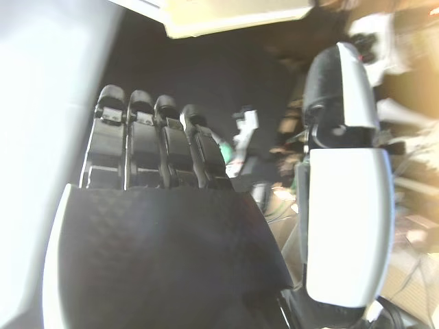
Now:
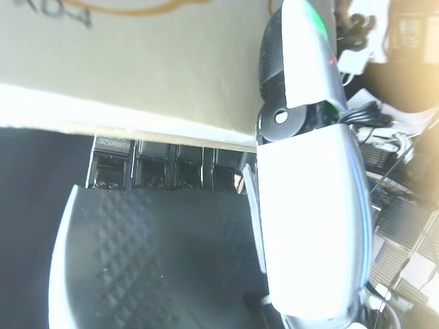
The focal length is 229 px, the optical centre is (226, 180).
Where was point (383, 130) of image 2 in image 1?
[415, 139]
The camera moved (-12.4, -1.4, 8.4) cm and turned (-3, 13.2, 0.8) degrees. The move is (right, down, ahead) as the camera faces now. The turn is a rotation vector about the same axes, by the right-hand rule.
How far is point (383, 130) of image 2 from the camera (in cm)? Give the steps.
In image 1: (415, 139)
Lens distortion: too large to triangulate
Estimated depth ≈ 92.0 cm
